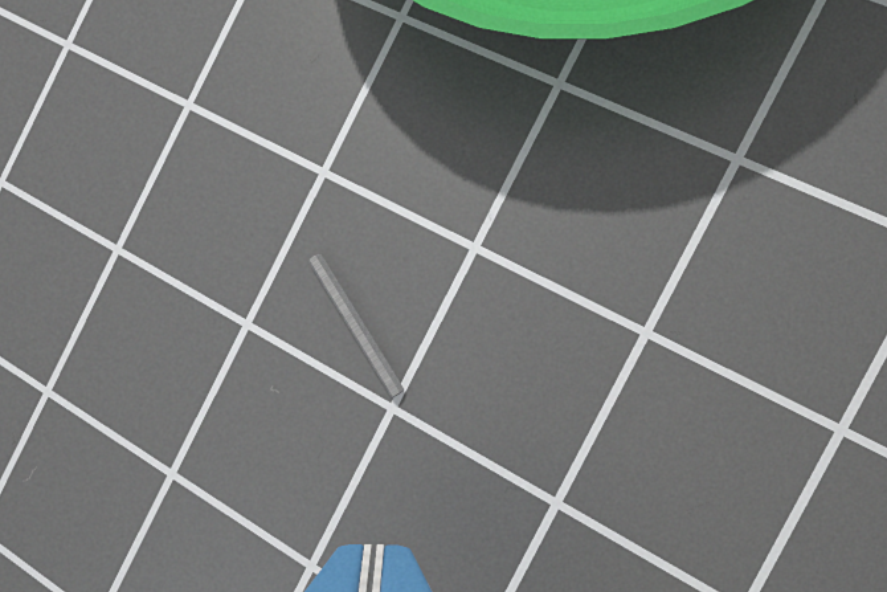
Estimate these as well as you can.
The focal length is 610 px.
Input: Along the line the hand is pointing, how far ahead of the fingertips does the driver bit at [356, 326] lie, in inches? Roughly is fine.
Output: 2 inches.
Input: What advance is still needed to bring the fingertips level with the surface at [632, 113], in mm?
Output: 78 millimeters.
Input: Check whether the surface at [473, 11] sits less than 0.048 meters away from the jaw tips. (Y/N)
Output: N.
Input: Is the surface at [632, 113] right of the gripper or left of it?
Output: Right.
